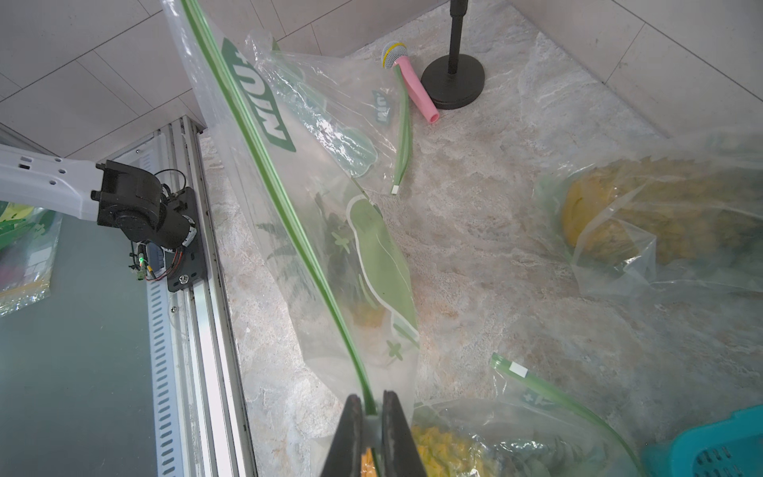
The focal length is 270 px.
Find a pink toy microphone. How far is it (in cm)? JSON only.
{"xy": [396, 52], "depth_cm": 50.1}
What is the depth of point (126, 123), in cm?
61.8
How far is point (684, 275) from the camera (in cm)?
26.4
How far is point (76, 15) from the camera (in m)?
0.463
